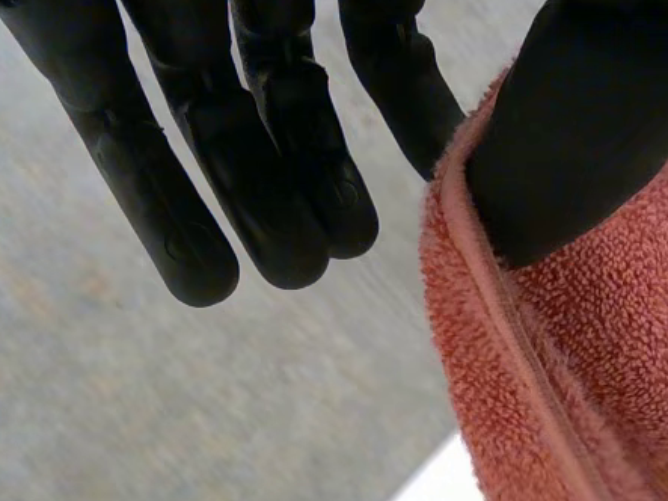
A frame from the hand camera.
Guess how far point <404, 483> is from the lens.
68.7 cm.

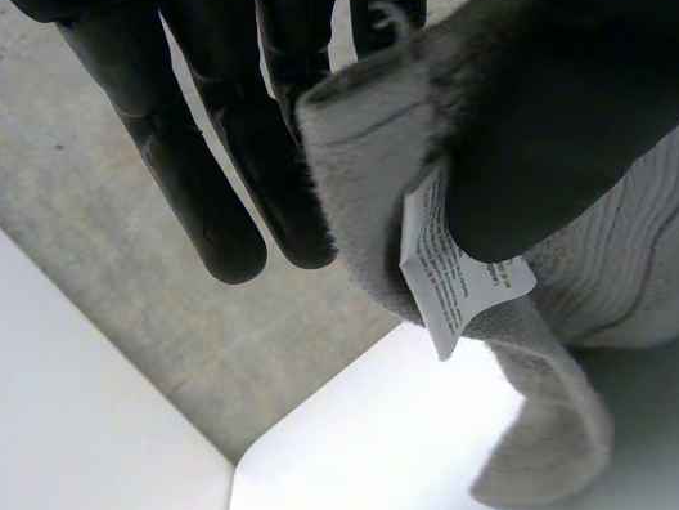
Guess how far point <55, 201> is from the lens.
66.9 cm.

